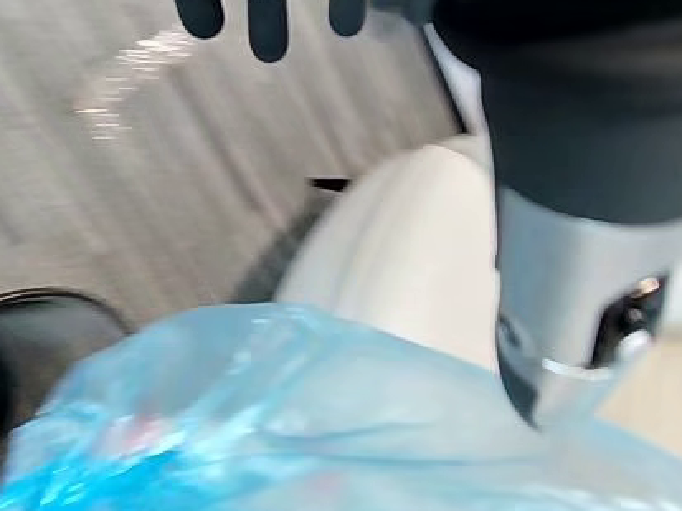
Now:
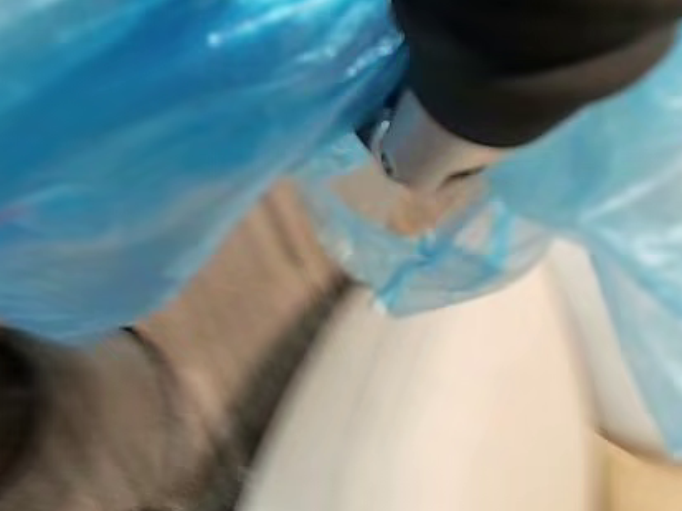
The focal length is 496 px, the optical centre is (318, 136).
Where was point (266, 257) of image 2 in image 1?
[225, 206]
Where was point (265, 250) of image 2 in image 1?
[222, 200]
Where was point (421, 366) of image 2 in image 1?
[379, 290]
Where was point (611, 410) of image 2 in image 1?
hidden
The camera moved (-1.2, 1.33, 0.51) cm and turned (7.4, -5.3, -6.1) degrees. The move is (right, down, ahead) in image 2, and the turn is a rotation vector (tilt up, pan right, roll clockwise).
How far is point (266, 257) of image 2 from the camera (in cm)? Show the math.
Match in image 1: (225, 206)
Lens distortion: small
With the camera's turn undone = (225, 206) rotated by (-7.4, 5.3, 6.1) degrees = (260, 263)
Disparity in x = 260 - 266 = -6 px, too small to triangulate
Depth by eye ~ 87.0 cm
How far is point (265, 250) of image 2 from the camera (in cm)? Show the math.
Match in image 1: (222, 200)
Lens distortion: small
With the camera's turn undone = (222, 200) rotated by (-7.4, 5.3, 6.1) degrees = (257, 257)
Disparity in x = 257 - 265 = -8 px, too small to triangulate
Depth by eye ~ 86.9 cm
